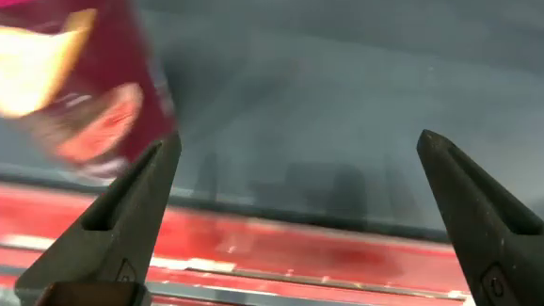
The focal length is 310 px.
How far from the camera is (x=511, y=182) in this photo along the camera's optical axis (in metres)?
0.185

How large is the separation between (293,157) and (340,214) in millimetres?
40

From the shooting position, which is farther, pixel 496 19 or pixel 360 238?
pixel 496 19

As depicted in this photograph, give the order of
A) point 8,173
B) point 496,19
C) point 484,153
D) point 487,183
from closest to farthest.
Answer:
point 487,183
point 8,173
point 484,153
point 496,19

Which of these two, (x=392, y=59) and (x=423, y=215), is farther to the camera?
(x=392, y=59)

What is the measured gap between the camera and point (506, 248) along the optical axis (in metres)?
0.072

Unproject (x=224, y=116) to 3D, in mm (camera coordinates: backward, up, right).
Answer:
(-187, 22, -28)

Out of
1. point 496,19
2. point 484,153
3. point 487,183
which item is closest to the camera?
point 487,183

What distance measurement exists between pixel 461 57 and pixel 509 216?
0.655ft

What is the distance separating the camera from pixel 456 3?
0.887 feet

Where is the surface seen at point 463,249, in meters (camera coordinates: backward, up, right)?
(-0.091, -0.029, 0.057)

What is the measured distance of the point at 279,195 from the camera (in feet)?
0.539

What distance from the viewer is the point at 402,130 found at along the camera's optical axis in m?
0.196

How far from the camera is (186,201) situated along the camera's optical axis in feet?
0.516

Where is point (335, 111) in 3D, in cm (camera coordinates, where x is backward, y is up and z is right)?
(-19.7, 2.7, 4.1)

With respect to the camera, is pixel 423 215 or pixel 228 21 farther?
pixel 228 21

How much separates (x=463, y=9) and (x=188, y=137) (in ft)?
0.857

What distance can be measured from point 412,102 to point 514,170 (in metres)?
0.074

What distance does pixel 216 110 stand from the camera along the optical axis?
0.616 feet

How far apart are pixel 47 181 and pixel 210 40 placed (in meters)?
0.131

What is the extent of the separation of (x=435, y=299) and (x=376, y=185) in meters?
0.063

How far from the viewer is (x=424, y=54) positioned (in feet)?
0.767

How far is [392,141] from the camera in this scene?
19.1 cm
